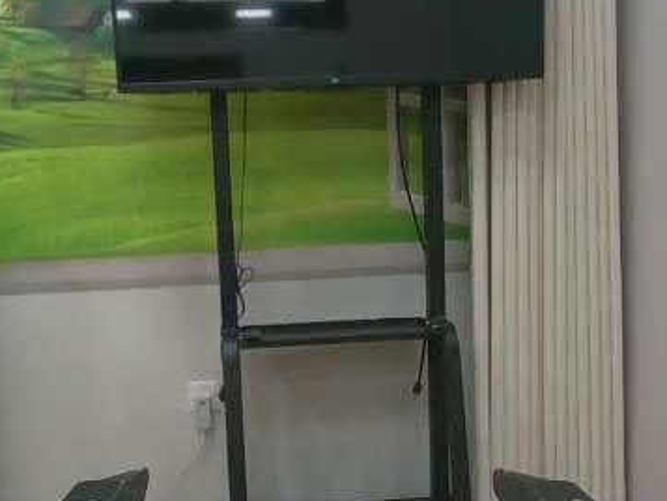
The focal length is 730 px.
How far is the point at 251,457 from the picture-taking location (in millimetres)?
1963

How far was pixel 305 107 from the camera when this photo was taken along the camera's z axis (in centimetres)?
193.4

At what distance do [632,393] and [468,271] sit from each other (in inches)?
20.41

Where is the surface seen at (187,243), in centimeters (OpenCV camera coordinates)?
(-38.6, -1.5, 192.3)

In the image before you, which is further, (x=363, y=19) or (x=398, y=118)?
(x=398, y=118)

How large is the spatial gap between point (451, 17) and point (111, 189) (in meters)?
0.937

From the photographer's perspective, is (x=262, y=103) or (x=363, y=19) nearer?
(x=363, y=19)

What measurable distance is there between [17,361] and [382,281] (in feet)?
3.292

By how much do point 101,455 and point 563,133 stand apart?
1.462m

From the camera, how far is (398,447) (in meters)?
2.001

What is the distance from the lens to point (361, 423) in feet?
6.522

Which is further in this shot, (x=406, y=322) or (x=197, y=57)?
(x=406, y=322)

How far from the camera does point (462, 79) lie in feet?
5.692

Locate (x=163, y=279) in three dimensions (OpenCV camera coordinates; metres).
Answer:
(-0.453, 0.078, 1.922)

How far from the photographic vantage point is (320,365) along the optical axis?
1970 millimetres

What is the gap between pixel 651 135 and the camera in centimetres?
178.6

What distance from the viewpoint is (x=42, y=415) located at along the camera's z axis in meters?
1.909

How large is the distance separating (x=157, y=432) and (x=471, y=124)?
115.0cm

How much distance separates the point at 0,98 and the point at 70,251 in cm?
42.7

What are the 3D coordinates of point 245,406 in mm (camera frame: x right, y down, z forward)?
(-240, 426, 1955)

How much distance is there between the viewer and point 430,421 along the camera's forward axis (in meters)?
1.906
